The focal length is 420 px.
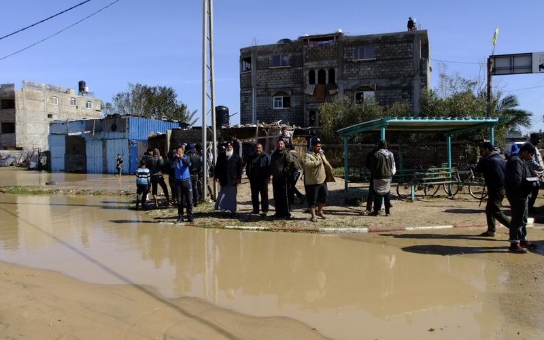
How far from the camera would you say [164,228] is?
9086 millimetres

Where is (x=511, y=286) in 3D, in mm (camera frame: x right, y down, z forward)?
(2905, 1417, 5078)

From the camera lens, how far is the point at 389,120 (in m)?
10.6

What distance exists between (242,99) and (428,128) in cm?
2712

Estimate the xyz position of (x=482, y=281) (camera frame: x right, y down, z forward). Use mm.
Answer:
(2676, 1414, 5312)

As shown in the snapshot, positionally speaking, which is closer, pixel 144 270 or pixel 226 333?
pixel 226 333

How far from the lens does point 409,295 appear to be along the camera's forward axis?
4.88 meters

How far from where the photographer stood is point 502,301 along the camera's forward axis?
462cm

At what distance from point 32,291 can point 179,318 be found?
214 centimetres

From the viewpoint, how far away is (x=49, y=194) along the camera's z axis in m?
16.3

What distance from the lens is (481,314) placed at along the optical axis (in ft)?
14.1

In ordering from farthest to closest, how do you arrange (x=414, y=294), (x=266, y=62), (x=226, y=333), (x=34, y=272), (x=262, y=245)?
(x=266, y=62), (x=262, y=245), (x=34, y=272), (x=414, y=294), (x=226, y=333)

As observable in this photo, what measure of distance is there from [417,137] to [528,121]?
12197 millimetres

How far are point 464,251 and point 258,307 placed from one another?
3.83 m

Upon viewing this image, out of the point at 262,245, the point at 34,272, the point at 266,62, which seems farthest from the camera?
the point at 266,62

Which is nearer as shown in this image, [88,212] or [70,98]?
[88,212]

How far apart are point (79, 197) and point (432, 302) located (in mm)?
13882

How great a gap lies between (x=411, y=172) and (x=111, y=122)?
23.2 meters

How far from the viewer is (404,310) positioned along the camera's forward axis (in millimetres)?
4453

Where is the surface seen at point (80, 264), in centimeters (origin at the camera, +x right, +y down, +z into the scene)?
(-290, 144, 633)

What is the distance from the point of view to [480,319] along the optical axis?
13.7 feet

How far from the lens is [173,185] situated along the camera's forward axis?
38.0 feet

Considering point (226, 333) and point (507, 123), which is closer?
point (226, 333)
